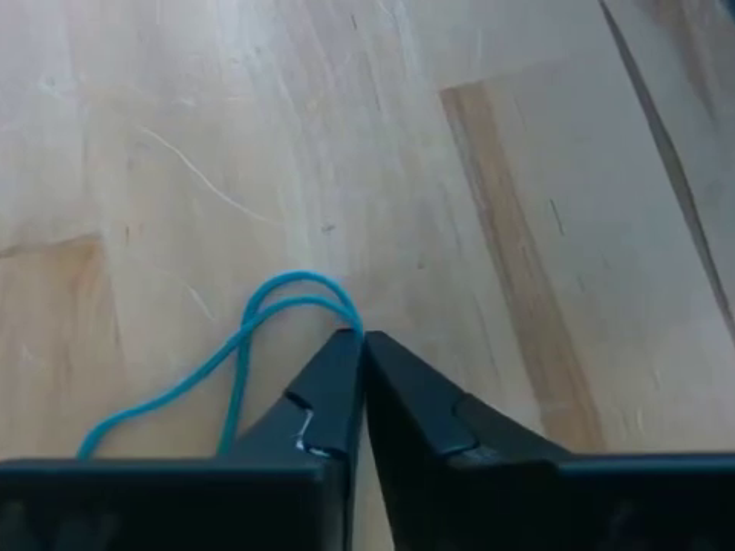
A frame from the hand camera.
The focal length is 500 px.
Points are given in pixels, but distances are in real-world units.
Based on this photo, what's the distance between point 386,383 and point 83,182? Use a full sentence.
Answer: The estimated distance from point 83,182 to point 386,383 is 8.7 cm.
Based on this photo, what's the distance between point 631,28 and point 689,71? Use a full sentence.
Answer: The estimated distance from point 689,71 to point 631,28 is 1.6 cm.
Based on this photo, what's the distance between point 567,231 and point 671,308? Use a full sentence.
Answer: The estimated distance from point 671,308 to point 567,231 is 2.6 cm.
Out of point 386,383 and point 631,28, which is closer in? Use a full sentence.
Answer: Comparing point 386,383 and point 631,28, the smaller distance from the camera belongs to point 386,383.
